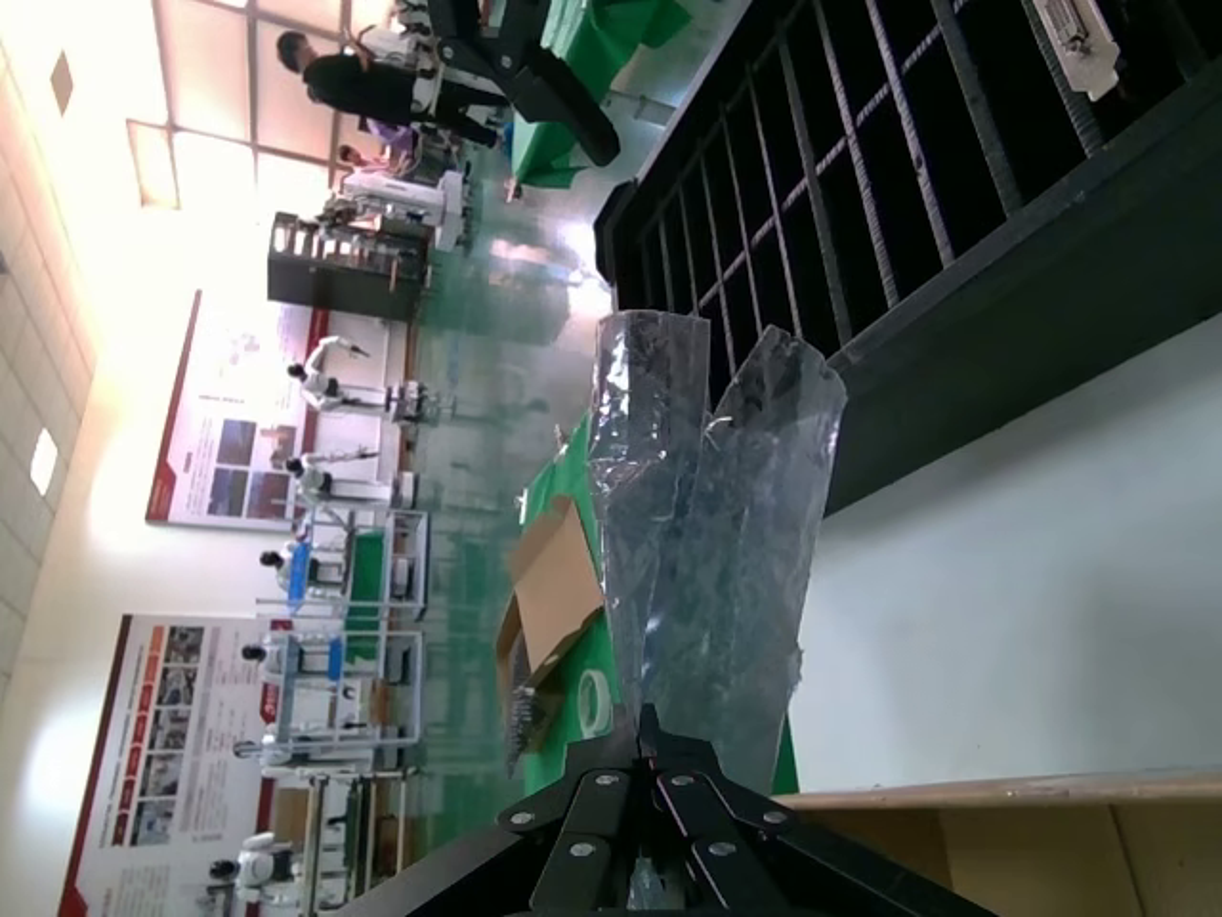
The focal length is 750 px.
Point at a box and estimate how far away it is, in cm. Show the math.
Location: (554, 606)
Edge pixels: (541, 685), (567, 498)
Size in the image = √((567 - 541)² + (685 - 498)²) = 189 px
Physical size ≈ 30.7 cm
Depth = focal length · physical size / size in the image = 750 · 30.7 / 189 = 121.8 cm
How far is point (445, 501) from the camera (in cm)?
626.6
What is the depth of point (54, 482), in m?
6.853
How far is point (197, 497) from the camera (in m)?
7.284
